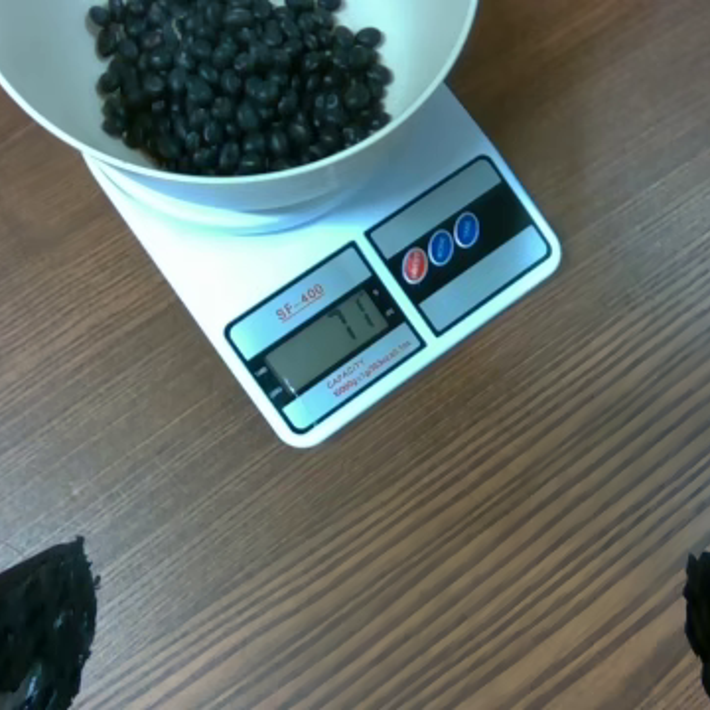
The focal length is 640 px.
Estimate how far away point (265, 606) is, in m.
0.271
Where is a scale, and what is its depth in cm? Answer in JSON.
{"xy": [332, 302], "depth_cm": 27.2}
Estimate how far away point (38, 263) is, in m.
0.284
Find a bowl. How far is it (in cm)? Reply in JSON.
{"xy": [30, 32], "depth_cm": 21.8}
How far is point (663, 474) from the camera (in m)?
0.295
